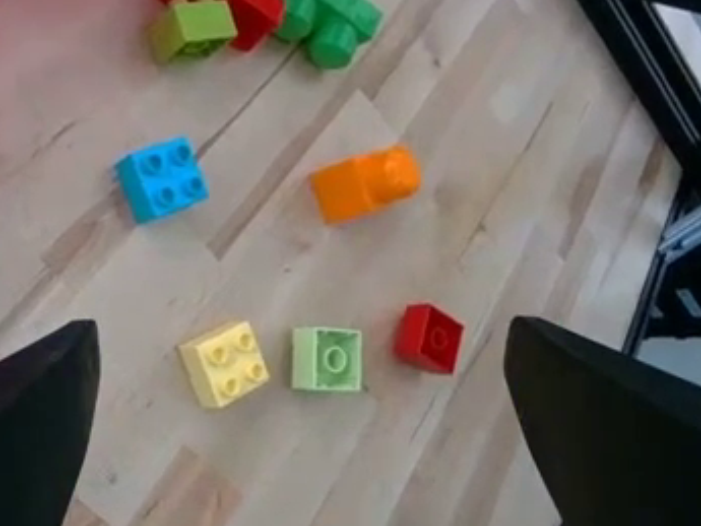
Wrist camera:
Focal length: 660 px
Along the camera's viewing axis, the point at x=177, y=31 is 30.1 cm out.
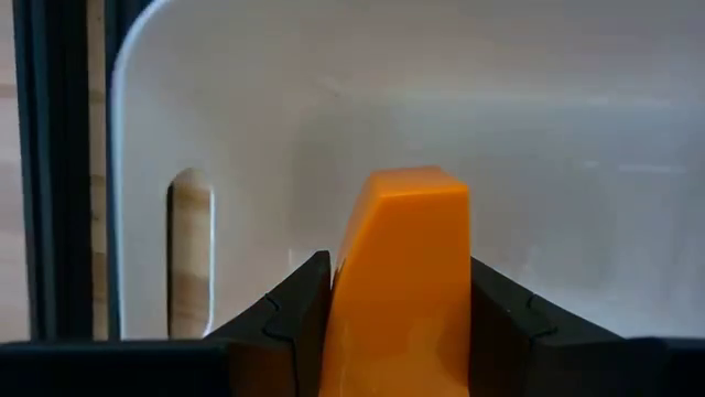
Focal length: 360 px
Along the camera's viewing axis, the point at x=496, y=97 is 13.5 cm out.
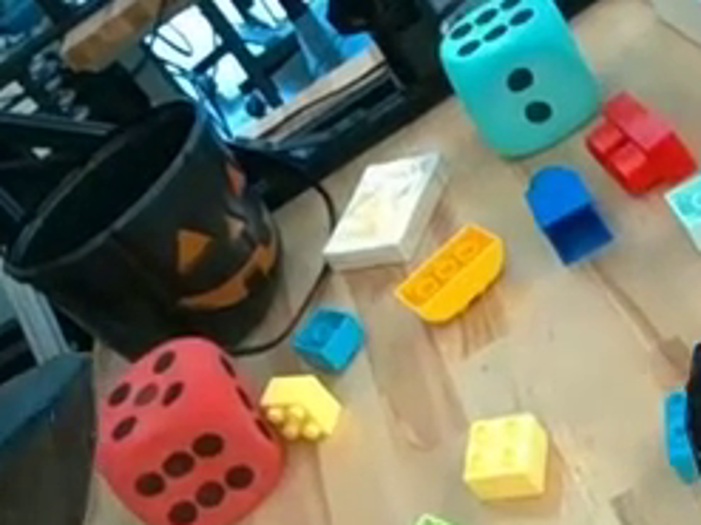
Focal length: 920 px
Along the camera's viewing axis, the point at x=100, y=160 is 70.8 cm out.
